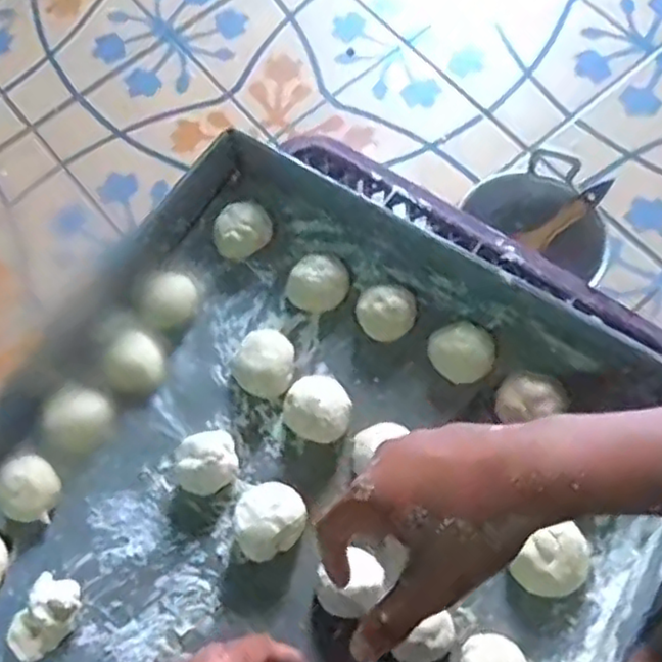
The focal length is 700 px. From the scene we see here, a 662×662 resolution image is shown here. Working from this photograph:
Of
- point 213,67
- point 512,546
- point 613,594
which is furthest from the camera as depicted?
point 213,67

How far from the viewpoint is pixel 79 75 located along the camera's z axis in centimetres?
104.2

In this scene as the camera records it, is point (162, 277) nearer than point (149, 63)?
Yes

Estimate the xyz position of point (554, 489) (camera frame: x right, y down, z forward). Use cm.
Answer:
(9.5, 6.8, 29.6)

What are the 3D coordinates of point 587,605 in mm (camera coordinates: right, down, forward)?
(179, 191, 484)

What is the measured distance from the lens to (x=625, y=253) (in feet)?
2.904

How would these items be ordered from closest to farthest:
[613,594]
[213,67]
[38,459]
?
[613,594] < [38,459] < [213,67]

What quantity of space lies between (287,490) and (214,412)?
0.089 m

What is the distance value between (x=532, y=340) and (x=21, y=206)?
0.725 metres

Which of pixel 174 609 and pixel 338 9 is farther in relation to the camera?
pixel 338 9

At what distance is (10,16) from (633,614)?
1.153 metres

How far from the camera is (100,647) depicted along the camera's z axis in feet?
1.606

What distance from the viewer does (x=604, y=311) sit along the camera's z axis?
0.568 metres

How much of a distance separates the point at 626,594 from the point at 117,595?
1.166 ft

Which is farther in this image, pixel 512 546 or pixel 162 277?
pixel 162 277

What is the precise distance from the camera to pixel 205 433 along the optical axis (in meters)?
0.527

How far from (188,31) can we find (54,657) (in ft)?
2.933

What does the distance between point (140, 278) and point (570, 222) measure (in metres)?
0.501

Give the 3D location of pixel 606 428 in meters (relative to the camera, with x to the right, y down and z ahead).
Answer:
(0.123, 0.044, 0.311)

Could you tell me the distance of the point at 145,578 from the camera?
0.506m

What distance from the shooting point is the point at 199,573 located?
0.509 metres

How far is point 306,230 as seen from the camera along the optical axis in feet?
1.970

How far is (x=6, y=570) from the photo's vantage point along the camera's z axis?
504 mm
